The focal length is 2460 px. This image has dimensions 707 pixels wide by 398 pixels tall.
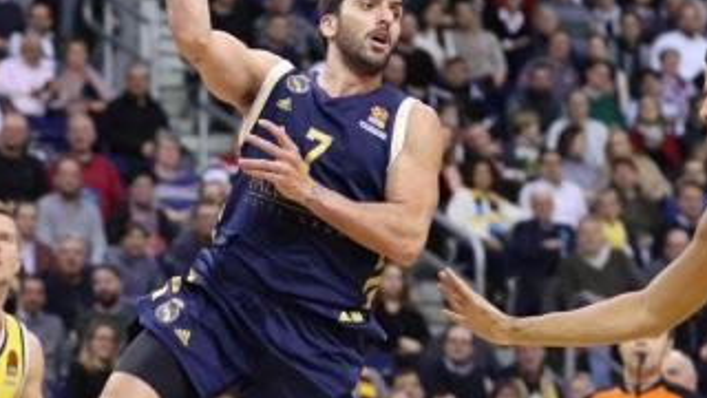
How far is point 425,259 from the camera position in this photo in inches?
746

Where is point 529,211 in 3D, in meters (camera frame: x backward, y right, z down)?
(-19.31, 1.37, 0.10)

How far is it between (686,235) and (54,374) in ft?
18.6

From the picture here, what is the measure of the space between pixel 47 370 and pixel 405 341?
2644 mm

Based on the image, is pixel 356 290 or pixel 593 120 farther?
pixel 593 120

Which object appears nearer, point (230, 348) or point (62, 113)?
point (230, 348)

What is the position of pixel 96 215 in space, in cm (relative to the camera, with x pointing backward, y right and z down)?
(-1715, -180, 11)

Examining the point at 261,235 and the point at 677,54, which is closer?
the point at 261,235

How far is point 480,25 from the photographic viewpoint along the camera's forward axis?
71.4ft

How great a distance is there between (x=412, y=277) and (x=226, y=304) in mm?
11383

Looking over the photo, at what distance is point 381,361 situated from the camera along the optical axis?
676 inches

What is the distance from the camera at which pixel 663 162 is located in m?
21.4

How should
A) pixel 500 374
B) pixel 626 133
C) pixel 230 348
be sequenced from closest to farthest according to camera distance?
pixel 230 348 → pixel 500 374 → pixel 626 133

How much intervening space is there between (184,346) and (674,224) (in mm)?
12347

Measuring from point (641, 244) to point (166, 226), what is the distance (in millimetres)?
4005

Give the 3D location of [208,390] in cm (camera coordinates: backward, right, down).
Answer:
(-786, -46, 61)

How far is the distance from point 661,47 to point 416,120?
14.8 metres

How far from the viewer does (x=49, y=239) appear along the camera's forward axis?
55.2 ft

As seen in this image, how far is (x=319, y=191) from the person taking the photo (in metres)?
7.60

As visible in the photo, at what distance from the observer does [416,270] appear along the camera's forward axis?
19.3 metres

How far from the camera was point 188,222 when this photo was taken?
1722 centimetres

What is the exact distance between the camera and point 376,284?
827 cm

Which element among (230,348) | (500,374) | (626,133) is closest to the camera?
(230,348)
